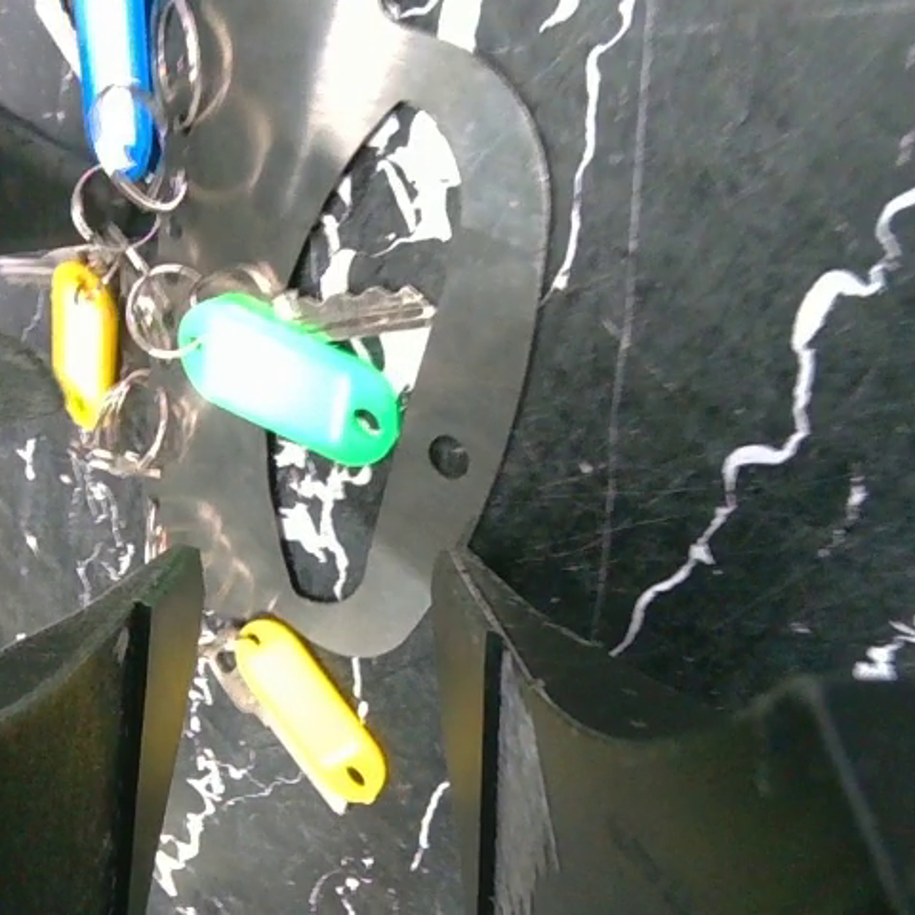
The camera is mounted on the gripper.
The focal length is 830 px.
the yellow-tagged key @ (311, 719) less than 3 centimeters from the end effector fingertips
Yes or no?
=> no
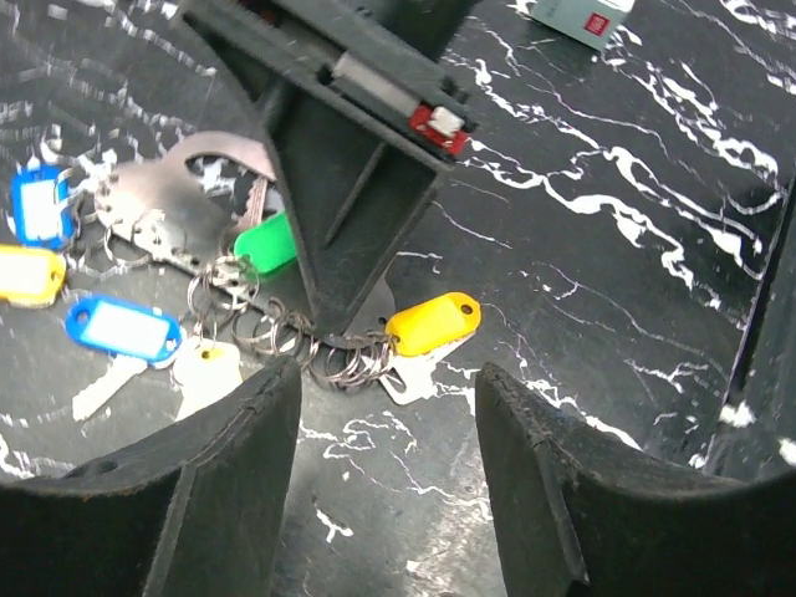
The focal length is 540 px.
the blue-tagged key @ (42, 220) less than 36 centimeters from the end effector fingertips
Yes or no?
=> yes
